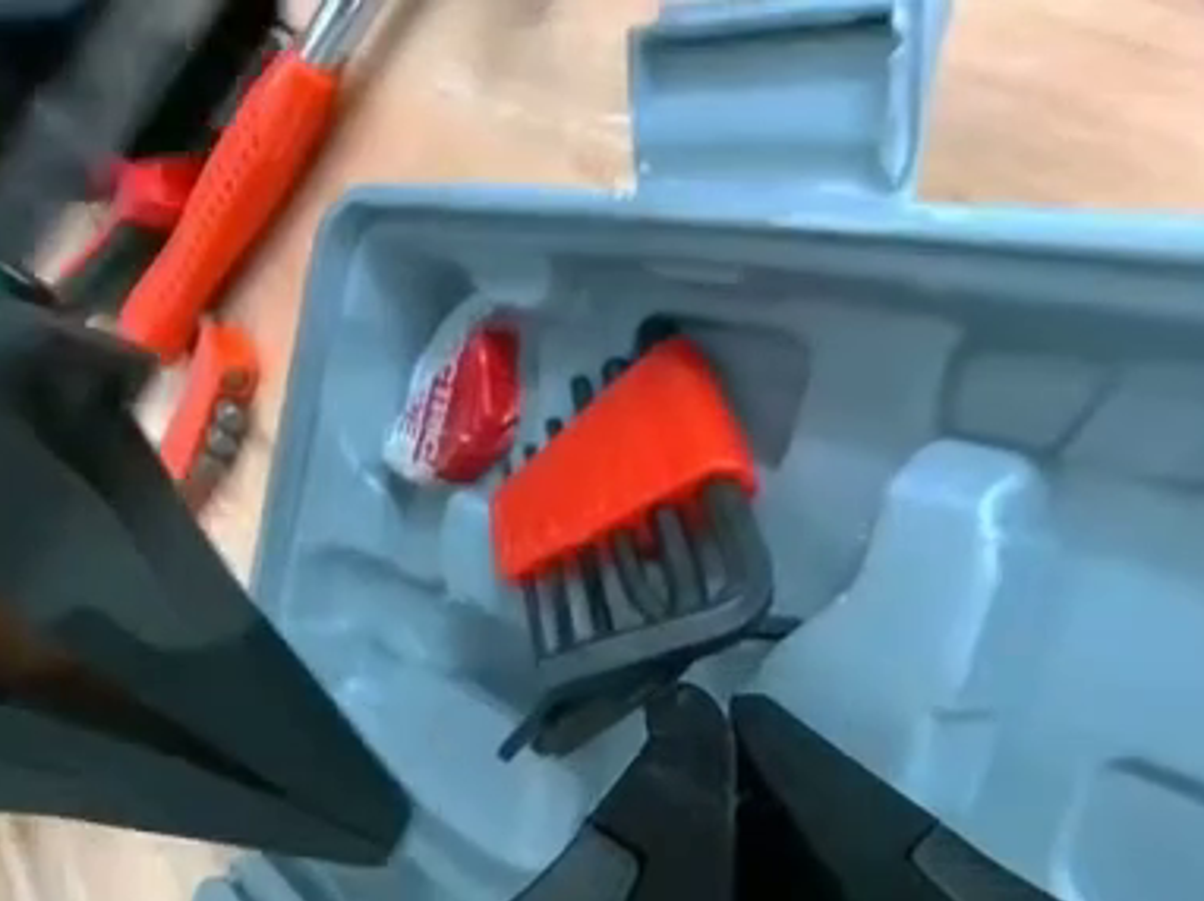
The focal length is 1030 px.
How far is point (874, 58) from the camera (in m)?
0.100
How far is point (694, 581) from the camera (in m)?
0.118
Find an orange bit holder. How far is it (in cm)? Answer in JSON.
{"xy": [628, 461], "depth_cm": 12.2}
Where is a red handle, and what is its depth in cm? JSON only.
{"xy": [272, 137], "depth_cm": 23.5}
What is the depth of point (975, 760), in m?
0.106
